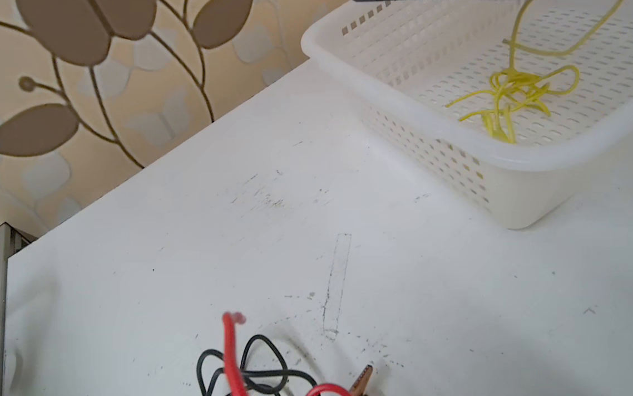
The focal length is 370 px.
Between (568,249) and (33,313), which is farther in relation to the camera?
(33,313)

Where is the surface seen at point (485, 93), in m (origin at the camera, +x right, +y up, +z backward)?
(0.164, 0.096, -0.390)

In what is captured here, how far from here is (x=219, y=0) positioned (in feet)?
1.71

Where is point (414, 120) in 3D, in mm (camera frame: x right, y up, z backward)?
(60, 45, -240)

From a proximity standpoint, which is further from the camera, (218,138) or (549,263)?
(218,138)

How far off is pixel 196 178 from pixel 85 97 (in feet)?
0.64

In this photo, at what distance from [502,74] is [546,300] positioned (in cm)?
22.7

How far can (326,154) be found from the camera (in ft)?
1.32

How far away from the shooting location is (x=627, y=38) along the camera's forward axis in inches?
15.30

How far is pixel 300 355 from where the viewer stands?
0.866 feet

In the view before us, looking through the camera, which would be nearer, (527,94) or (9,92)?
(527,94)

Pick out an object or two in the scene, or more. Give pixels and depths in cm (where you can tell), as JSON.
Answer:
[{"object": "red cable", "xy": [234, 369]}, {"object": "table", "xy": [201, 213], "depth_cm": 39.3}]

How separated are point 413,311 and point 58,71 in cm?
48.3

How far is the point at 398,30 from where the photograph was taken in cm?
39.6

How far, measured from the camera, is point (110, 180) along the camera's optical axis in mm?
542

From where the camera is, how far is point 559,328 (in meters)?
0.24

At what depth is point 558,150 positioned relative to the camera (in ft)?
0.62

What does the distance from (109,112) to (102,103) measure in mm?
14
